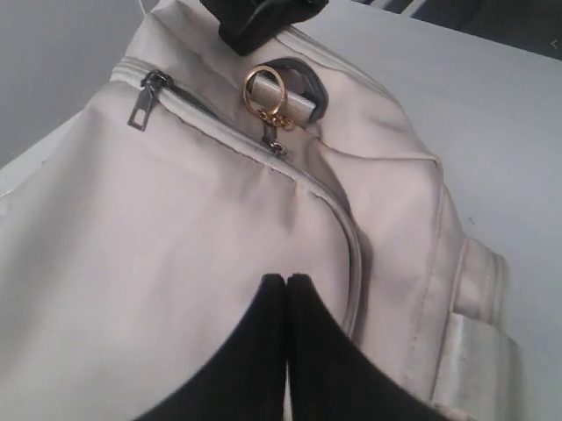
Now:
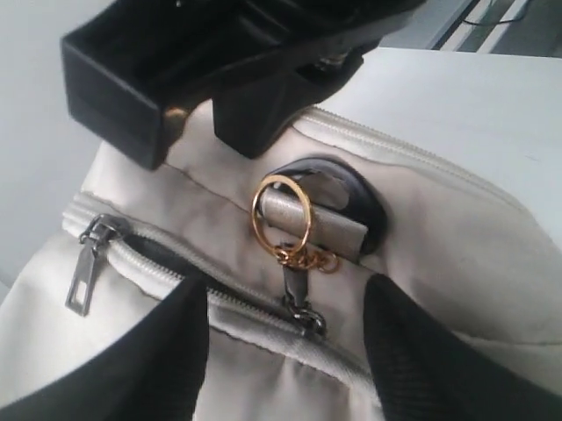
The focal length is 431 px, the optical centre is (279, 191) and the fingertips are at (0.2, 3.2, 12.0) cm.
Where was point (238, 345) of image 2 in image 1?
[239, 156]
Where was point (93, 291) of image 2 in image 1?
[148, 117]
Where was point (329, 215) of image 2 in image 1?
[293, 95]
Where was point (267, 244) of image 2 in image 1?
[251, 110]
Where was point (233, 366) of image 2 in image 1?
[235, 167]
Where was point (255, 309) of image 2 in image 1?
[249, 139]
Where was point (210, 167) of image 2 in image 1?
[215, 56]
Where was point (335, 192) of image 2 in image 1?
[297, 82]
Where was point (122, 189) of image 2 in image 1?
[163, 58]
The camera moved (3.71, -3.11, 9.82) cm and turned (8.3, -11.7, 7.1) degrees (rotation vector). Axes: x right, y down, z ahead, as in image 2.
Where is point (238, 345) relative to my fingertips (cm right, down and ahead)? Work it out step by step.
Match in image 1: (239, 156)
Lens distortion: small
Without the rotation = (239, 156) rotated by (-8.3, 11.7, -7.1) degrees = (327, 218)
Parallax in y = 218 - 345 = -127 px
Pixels from centre = 218 - 191 = 27 px
Depth = (focal length * move down - pixels from centre * move ahead) / parallax = (431 * (-3.11) - 27 * 9.82) / (-127) = (-1340.41 - 265.14) / (-127) = -1605.55 / (-127) = 12.6 cm
Right of the camera = (x - centre x) * depth / focal length = (238 - 279) * 12.6 / 431 = -1.2 cm
Down from the camera = (y - centre y) * depth / focal length = (345 - 191) * 12.6 / 431 = 4.5 cm
From the fingertips = (right, down, depth) - fingertips = (-1.2, 4.5, 12.6) - (0.2, 3.2, 12.0) = (-1.4, 1.3, 0.6) cm
Between the fingers? maybe
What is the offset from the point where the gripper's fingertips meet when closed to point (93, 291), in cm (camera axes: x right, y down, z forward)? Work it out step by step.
Match in image 1: (148, 117)
Lens distortion: small
Without the rotation = (148, 117) rotated by (-8.3, 11.7, -7.1) degrees = (237, 192)
Parallax in x = 237 - 93 = 144 px
Pixels from centre = 237 - 279 = -42 px
Depth = (focal length * move right - pixels from centre * move ahead) / parallax = (431 * 3.71 - (-42) * 9.82) / 144 = (1599.01 - (-412.44)) / 144 = 2011.45 / 144 = 14.0 cm
Right of the camera = (x - centre x) * depth / focal length = (93 - 279) * 14.0 / 431 = -6.0 cm
Down from the camera = (y - centre y) * depth / focal length = (291 - 191) * 14.0 / 431 = 3.2 cm
From the fingertips = (right, down, depth) - fingertips = (-6.0, 3.2, 14.0) - (0.2, 3.2, 12.0) = (-6.2, 0.0, 2.0) cm
Between the fingers? no
